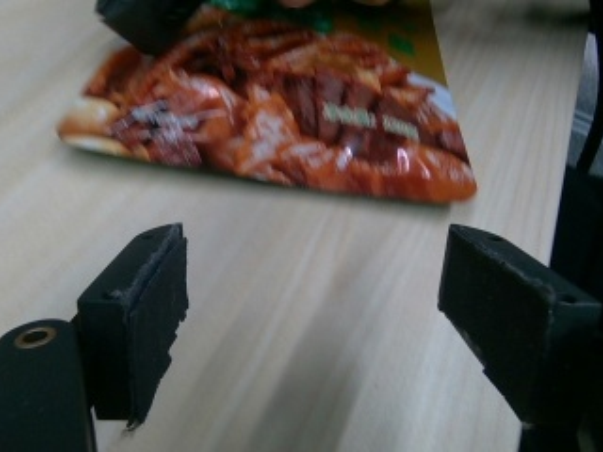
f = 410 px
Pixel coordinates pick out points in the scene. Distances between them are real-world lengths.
distance from the point at (x=8, y=132) to the point at (x=332, y=242) ... 0.136 m.
distance from camera to the point at (x=8, y=302) ... 0.125 m.
deeper object, the point at (x=332, y=242) vs the point at (x=498, y=23) ... The point at (x=498, y=23).
line length the point at (x=136, y=409) to the point at (x=498, y=23) ... 0.280 m.
